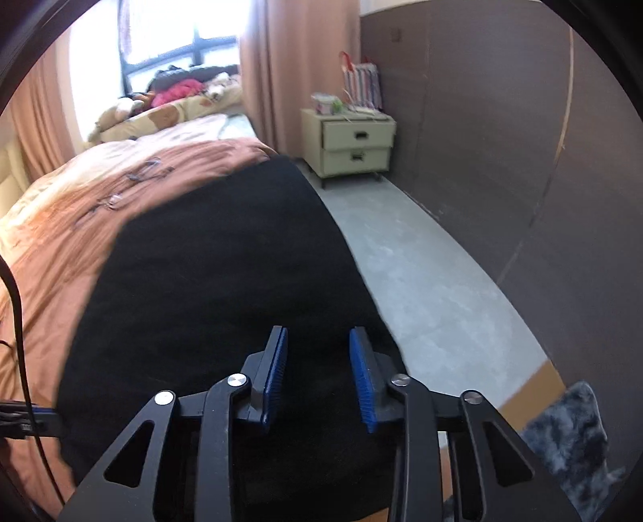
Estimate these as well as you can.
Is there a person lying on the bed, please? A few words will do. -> No, nobody is there.
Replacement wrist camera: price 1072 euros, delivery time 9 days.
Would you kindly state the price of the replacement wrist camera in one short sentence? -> The replacement wrist camera costs 1072 euros.
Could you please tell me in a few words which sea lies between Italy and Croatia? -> The Adriatic Sea
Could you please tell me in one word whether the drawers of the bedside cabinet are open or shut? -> Shut
Point (501, 362) nearer to the lens than the pale nightstand @ (354, 141)? Yes or no? -> yes
How far does the camera sit from the grey floor @ (422, 281), in inches? Leave out the unit. -> 37.2
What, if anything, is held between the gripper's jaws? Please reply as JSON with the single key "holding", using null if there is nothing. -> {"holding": null}
Estimate the distance between the camera and the dark wall panel @ (502, 141). Report lengths in inches. Leave out the unit. -> 27.0
